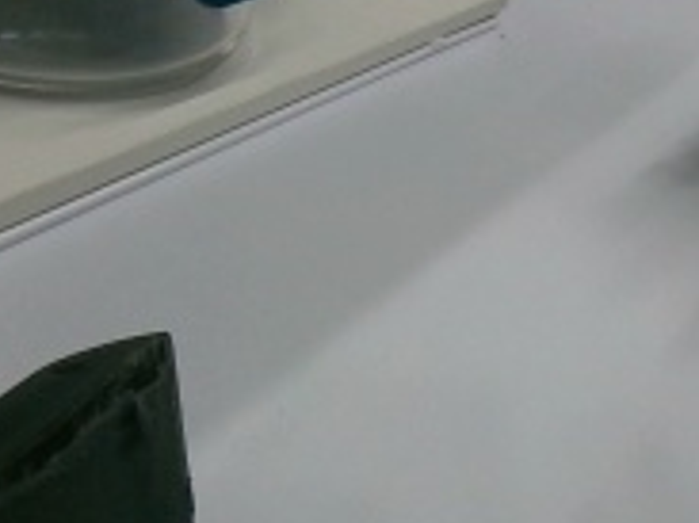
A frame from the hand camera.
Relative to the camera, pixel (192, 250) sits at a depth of 0.261 m.
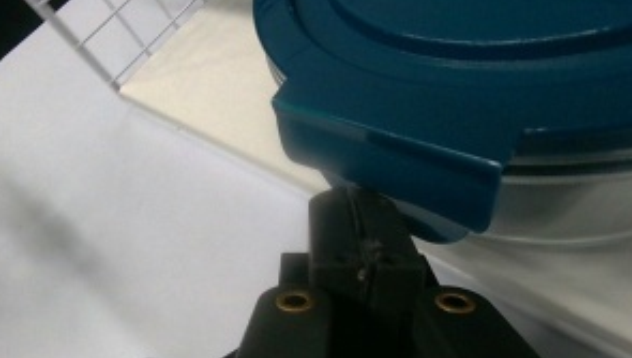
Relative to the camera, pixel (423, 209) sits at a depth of 0.093 m.
